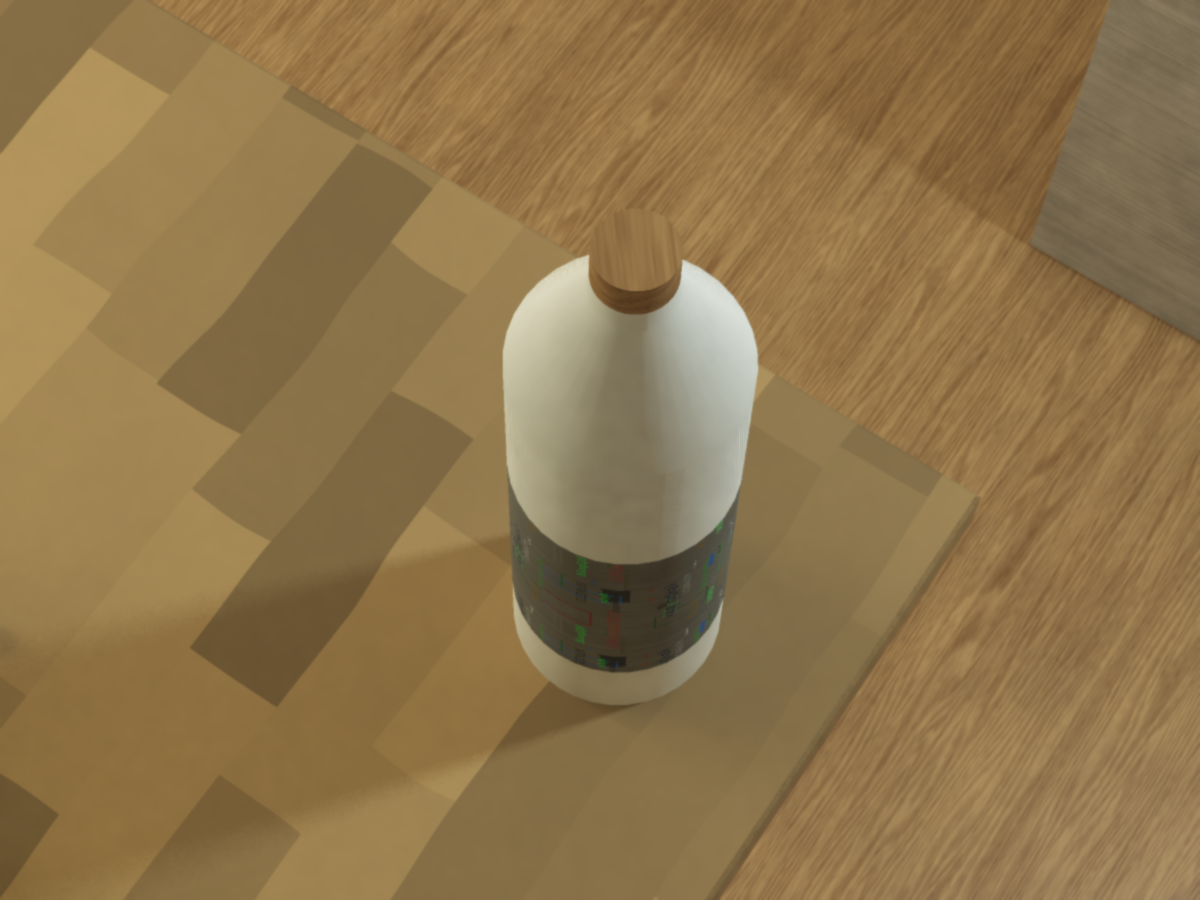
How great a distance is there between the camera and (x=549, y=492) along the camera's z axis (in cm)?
92.3

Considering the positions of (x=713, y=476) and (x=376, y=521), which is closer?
(x=713, y=476)

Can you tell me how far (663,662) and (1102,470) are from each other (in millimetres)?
1183

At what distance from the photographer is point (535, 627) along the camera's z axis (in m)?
1.061

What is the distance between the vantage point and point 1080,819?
6.727 feet

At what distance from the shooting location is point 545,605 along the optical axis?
1.026 metres

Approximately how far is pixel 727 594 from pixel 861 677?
67mm

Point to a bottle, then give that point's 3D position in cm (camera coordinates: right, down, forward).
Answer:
(625,461), at (0.9, 0.4, 88.3)

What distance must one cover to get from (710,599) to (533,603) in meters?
0.070

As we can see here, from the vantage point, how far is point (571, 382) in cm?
87.1

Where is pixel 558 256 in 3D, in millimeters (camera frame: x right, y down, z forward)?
(-19, -87, 1187)

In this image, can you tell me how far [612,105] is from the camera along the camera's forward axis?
231.8 cm

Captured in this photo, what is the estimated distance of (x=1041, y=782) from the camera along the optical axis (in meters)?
2.063

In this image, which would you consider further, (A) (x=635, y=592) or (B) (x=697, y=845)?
(B) (x=697, y=845)

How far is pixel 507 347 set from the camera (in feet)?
2.963

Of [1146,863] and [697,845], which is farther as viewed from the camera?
[1146,863]

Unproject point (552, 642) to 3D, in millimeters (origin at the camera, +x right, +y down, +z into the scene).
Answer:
(-19, 77, 1057)

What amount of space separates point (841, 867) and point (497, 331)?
968 mm
